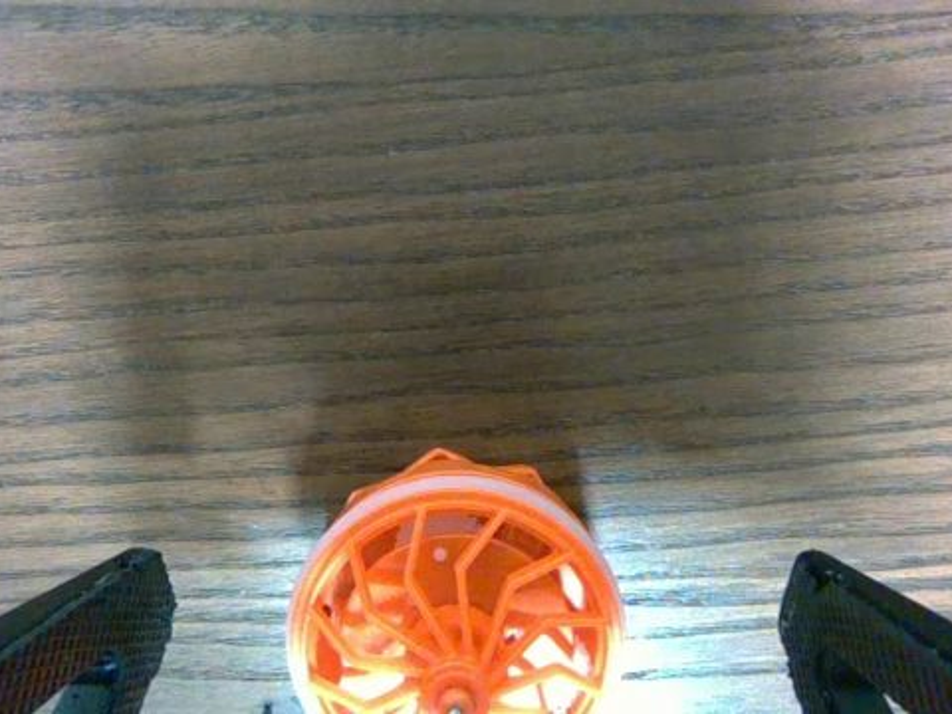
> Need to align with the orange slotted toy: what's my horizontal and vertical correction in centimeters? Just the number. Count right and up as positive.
(+0.0, -0.1)
